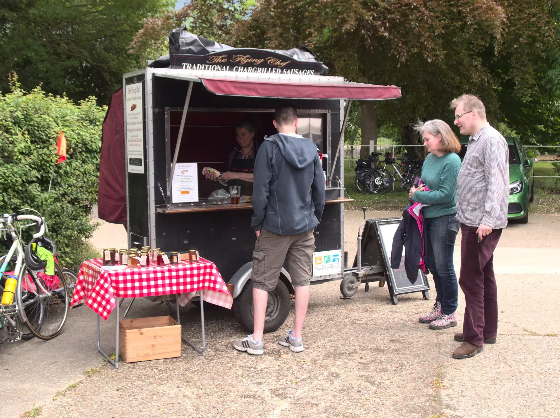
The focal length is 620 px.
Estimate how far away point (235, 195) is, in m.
5.586
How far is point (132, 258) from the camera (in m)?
4.715
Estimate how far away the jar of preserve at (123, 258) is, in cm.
475.0
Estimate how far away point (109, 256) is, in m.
4.758
